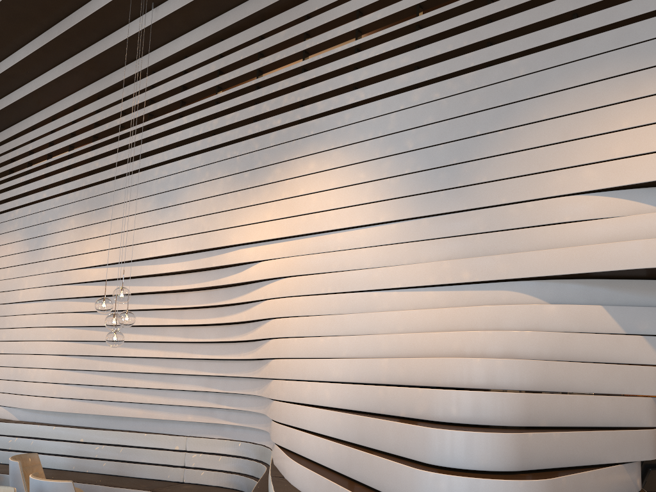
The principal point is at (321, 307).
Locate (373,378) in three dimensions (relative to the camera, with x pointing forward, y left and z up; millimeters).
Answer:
(3807, -353, -484)

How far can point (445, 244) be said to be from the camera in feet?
13.5

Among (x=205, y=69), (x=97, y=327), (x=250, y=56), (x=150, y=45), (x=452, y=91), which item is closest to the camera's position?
(x=452, y=91)

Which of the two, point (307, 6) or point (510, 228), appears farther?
point (307, 6)

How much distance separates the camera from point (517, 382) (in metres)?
3.09

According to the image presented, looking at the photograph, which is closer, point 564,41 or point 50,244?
point 564,41

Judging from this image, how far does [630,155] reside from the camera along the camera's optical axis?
3435 millimetres

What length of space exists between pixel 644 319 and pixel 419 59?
8.38 feet

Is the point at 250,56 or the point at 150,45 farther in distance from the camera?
the point at 150,45

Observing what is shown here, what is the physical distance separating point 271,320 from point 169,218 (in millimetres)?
1883

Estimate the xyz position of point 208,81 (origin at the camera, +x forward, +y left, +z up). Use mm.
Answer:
(6082, 1216, 2427)

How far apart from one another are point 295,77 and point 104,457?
4.89 metres

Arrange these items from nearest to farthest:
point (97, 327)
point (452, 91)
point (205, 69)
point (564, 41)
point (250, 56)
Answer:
point (564, 41)
point (452, 91)
point (250, 56)
point (205, 69)
point (97, 327)

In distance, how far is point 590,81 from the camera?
11.9ft

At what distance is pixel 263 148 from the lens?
536cm

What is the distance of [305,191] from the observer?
497 centimetres

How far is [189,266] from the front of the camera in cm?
588

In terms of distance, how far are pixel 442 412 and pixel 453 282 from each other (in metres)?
1.26

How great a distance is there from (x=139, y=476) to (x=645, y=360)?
5536 mm

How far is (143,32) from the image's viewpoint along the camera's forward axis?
20.8 feet

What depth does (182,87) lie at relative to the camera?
640 cm

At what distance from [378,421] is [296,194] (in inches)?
100

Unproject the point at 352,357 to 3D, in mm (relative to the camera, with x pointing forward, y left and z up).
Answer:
(4243, -230, -376)
